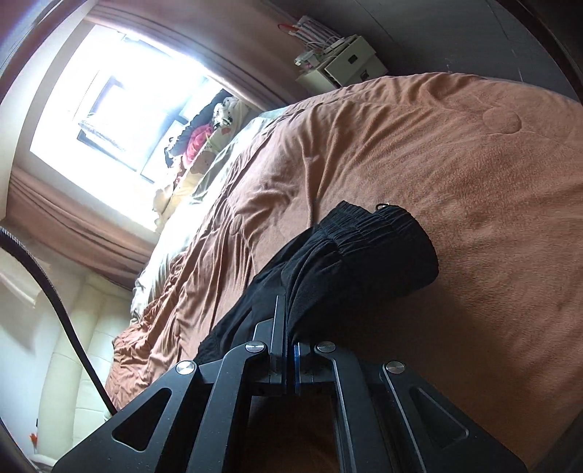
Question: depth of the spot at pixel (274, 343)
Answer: 0.08 m.

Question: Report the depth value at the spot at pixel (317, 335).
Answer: It's roughly 0.09 m from the lens.

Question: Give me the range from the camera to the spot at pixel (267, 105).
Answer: Maybe 1.21 m.

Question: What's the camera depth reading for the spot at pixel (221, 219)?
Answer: Roughly 0.65 m.

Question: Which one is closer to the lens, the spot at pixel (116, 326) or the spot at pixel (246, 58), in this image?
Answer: The spot at pixel (246, 58) is closer.

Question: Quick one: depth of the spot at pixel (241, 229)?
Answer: I'd say 0.48 m.

